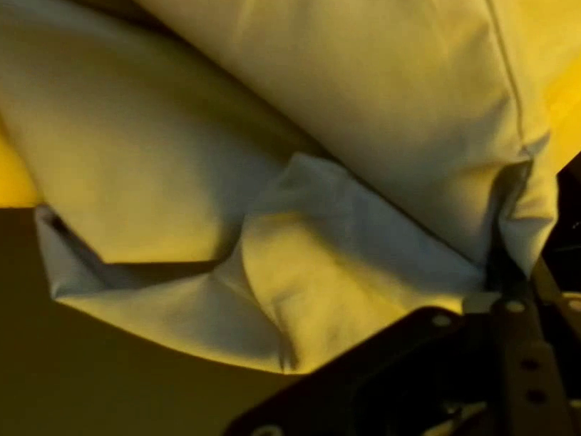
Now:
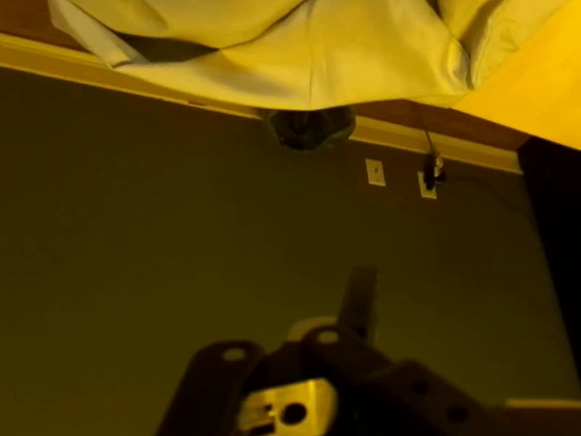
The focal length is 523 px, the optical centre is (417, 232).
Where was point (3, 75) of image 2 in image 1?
out of view
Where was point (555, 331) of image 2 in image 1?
hidden
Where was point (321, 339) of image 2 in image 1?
on the gripper
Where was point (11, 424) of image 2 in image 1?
out of view
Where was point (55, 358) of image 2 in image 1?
out of view
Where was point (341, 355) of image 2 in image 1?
on the gripper
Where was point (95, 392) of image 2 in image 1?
out of view
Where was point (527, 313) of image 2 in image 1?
hidden
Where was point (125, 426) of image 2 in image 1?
out of view
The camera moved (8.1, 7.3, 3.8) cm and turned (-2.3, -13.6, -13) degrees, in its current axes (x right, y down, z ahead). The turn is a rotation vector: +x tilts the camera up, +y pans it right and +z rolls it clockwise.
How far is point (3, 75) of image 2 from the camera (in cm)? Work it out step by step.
In image 1: out of view, so can't triangulate
Estimated depth ≈ 138.4 cm
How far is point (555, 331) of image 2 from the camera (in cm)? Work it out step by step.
In image 1: hidden, so can't triangulate
Estimated depth ≈ 196.3 cm
